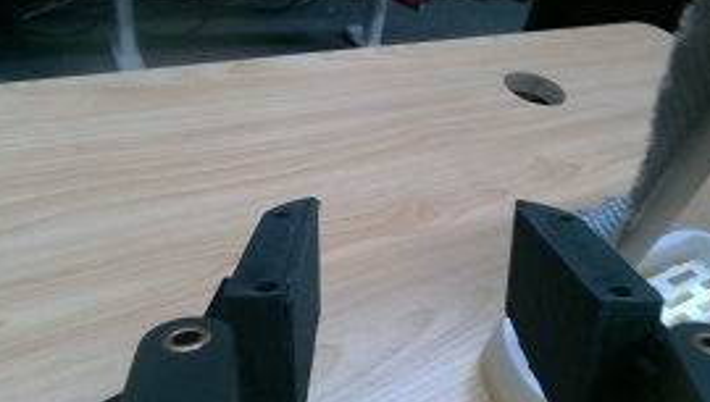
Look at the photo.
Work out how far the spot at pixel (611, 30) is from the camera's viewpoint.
The estimated depth of the spot at pixel (611, 30) from the camera is 0.575 metres.
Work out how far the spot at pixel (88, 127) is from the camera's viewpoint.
The camera is separated from the spot at pixel (88, 127) by 0.313 metres.
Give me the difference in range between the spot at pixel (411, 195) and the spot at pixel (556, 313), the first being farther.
From the viewpoint, the spot at pixel (411, 195) is farther than the spot at pixel (556, 313) by approximately 0.233 metres.
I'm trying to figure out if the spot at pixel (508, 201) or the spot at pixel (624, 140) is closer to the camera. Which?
Looking at the spot at pixel (508, 201) and the spot at pixel (624, 140), the camera sits closer to the spot at pixel (508, 201).
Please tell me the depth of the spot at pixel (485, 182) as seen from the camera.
Looking through the camera, the spot at pixel (485, 182) is about 0.338 metres away.
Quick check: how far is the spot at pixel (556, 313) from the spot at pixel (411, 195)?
The vector from the spot at pixel (556, 313) to the spot at pixel (411, 195) has a length of 0.234 metres.
